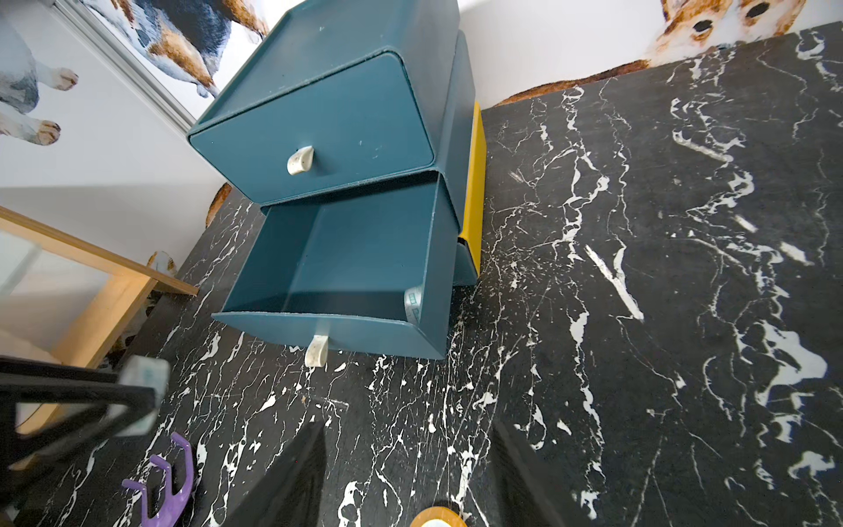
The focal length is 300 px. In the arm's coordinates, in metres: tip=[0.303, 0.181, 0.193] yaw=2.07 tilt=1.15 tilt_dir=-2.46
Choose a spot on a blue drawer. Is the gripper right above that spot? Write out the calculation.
Blue drawer: pixel (340, 86)
Spot straight below the gripper: (501, 478)
Error right in the image ≈ -0.027 m
Error up in the image ≈ 0.166 m
Image right, in the arm's axes = (cos(yaw), sin(yaw)) = (cos(2.07), sin(2.07)) = (-0.479, 0.878)
Image up, in the arm's axes = (-sin(yaw), cos(yaw)) = (-0.878, -0.479)
Move = error right × image right + error up × image up = -0.027 × (-0.479, 0.878) + 0.166 × (-0.878, -0.479) = (-0.133, -0.103) m
New position = tip + move = (0.303, 0.181) + (-0.133, -0.103) = (0.170, 0.078) m
Length of the move = √((-0.133)² + (-0.103)²) = 0.168 m
Lined up (within 0.02 m)? 0.168 ≥ 0.02, so no
